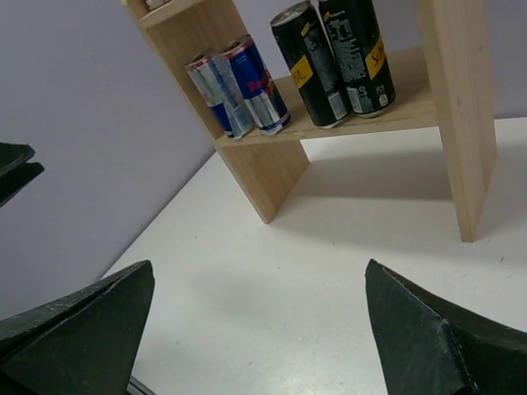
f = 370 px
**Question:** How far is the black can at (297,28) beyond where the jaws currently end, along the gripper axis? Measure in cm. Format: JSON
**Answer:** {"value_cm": 34.8}

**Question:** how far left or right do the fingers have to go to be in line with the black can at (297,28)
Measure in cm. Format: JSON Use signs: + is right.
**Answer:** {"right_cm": 3.2}

